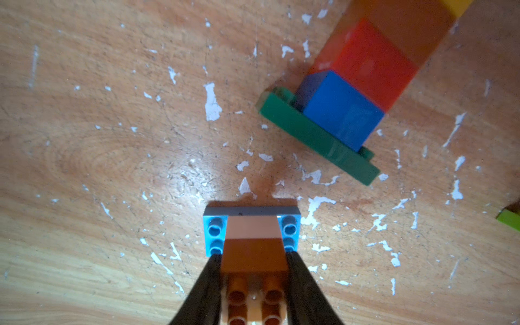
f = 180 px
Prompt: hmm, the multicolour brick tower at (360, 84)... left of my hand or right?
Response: right

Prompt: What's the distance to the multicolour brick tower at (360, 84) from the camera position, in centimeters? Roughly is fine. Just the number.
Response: 7

